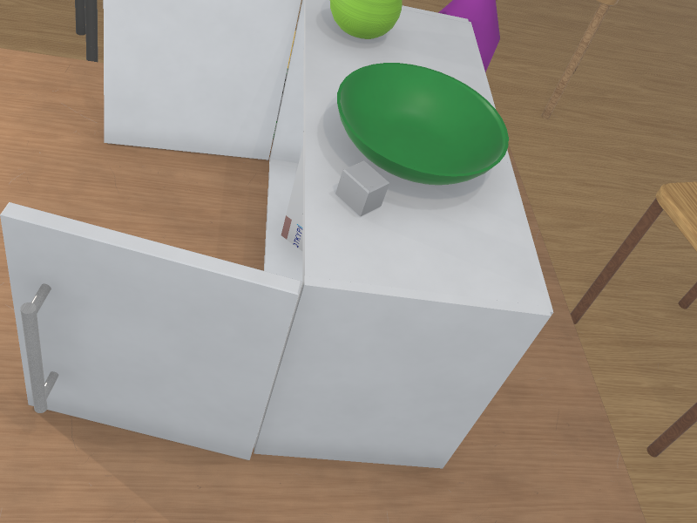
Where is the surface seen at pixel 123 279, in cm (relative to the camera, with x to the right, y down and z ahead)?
(-17.0, 1.4, 55.7)

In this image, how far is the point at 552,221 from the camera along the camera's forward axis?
2.168m

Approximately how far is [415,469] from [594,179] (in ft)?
5.948

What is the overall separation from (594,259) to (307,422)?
1.594m

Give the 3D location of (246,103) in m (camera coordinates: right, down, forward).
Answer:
(-0.132, -0.206, 0.959)

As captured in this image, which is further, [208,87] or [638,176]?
[638,176]

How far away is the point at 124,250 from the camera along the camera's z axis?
534 millimetres

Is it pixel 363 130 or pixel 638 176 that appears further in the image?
pixel 638 176

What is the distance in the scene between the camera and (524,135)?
2437 millimetres

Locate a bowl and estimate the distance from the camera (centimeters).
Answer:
(421, 123), 71.4 centimeters

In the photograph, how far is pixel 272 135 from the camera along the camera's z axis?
1003mm

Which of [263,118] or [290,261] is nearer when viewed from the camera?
[290,261]

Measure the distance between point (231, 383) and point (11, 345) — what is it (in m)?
0.270

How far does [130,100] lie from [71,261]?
0.441 m

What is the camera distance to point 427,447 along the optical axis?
74.1 cm

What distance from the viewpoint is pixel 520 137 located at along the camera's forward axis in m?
2.425

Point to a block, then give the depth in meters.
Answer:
(362, 188), 0.594 meters

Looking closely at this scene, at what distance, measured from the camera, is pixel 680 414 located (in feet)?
5.859

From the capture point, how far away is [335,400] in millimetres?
668
